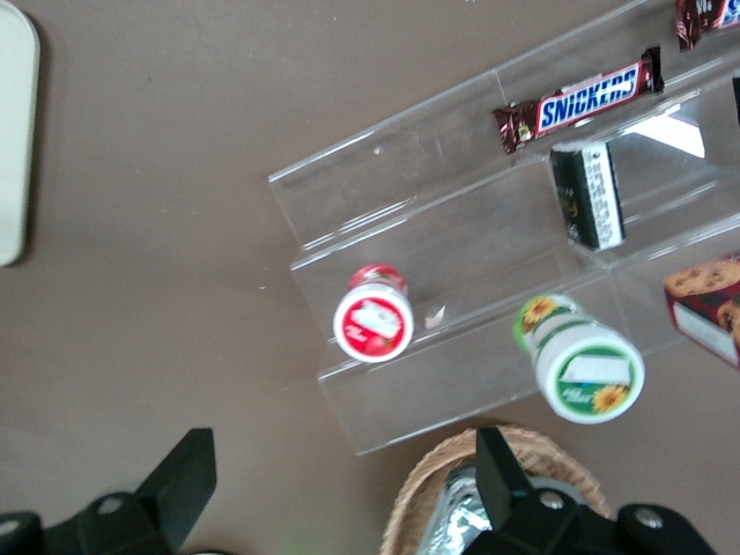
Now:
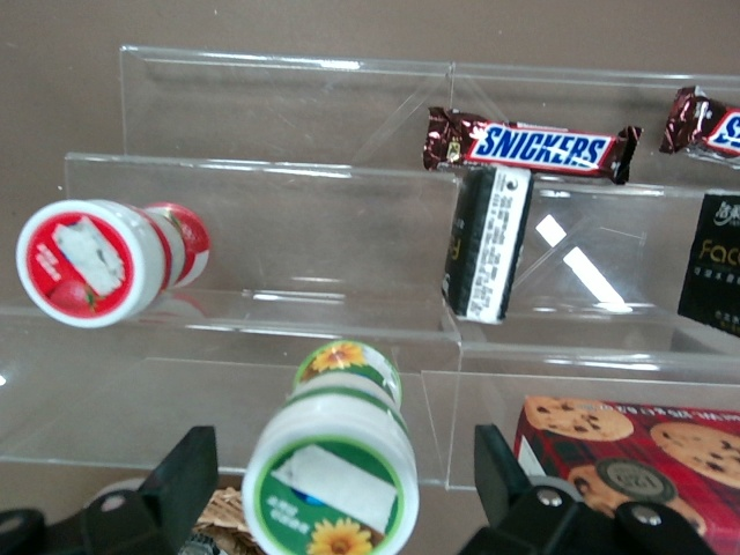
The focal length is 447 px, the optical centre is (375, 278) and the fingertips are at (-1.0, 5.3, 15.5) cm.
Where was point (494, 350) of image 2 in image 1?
[629, 261]
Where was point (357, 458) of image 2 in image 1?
[599, 353]
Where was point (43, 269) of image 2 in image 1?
[354, 339]
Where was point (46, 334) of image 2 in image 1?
[360, 374]
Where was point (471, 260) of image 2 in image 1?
[589, 214]
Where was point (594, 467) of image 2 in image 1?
[731, 302]
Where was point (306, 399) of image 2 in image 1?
[550, 338]
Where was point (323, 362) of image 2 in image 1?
[533, 316]
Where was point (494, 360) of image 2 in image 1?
[632, 267]
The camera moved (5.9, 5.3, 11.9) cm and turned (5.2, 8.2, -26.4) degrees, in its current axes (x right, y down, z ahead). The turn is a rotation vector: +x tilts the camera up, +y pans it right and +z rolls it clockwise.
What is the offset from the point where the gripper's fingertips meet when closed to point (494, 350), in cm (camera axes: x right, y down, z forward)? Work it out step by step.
Same point in image 1: (629, 261)
Lens distortion: small
With the camera's turn undone = (629, 261) rotated by (-5.2, -8.2, 26.4) degrees = (528, 395)
Shift in y = 395 − 350 = 45 px
Pixels from centre = 395 − 278 = 117 px
Depth = (focal length × move down − pixels from centre × move ahead) ÷ shift = (447 × 5.3 − 117 × 11.9) ÷ 45 = (2369.1 − 1392.3) ÷ 45 = 976.8 ÷ 45 = 21.7 cm
Right of the camera = (x − centre x) × depth ÷ focal length = (494 − 375) × 21.7 ÷ 447 = 5.8 cm
Down from the camera = (y − centre y) × depth ÷ focal length = (350 − 278) × 21.7 ÷ 447 = 3.5 cm
From the fingertips = (right, down, depth) − fingertips = (5.8, 3.5, 21.7) − (-1.0, 5.3, 15.5) = (6.8, -1.8, 6.2) cm
Between the fingers? no
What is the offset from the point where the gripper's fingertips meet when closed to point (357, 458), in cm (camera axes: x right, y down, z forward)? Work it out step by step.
Same point in image 1: (599, 353)
Lens distortion: small
With the camera's turn undone = (599, 353) rotated by (-5.2, -8.2, 26.4) degrees = (468, 465)
Shift in x = 468 − 357 = 111 px
Pixels from centre = 468 − 375 = 93 px
Depth = (focal length × move right − pixels from centre × move ahead) ÷ shift = (447 × 5.9 − 93 × 11.9) ÷ 111 = (2637.3 − 1106.7) ÷ 111 = 1530.6 ÷ 111 = 13.8 cm
Right of the camera = (x − centre x) × depth ÷ focal length = (357 − 375) × 13.8 ÷ 447 = -0.6 cm
Down from the camera = (y − centre y) × depth ÷ focal length = (458 − 278) × 13.8 ÷ 447 = 5.6 cm
From the fingertips = (right, down, depth) − fingertips = (-0.6, 5.6, 13.8) − (-1.0, 5.3, 15.5) = (0.4, 0.3, -1.7) cm
Between the fingers? yes
